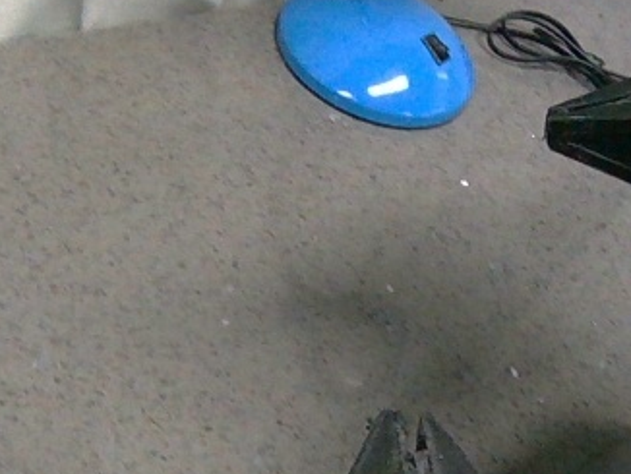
### Which has the larger distance to the camera, the point at 144,76 or the point at 30,252?
the point at 144,76

### Is the point at 570,68 in front of the point at 564,426, as seen from the camera?
no

### Looking at this photo, what's the depth of the point at 579,391 in centimeters?
40.3 centimeters

### The point at 564,426 and the point at 144,76: distance in centimeters?
30.6 centimeters

### So is the point at 337,397 further from the camera than 28 centimeters, would you say?
yes

### Range to the point at 62,186 in centimeters?
39.1 centimeters

### The point at 30,252 and the point at 62,186: distance in centimeters?
4.5 centimeters

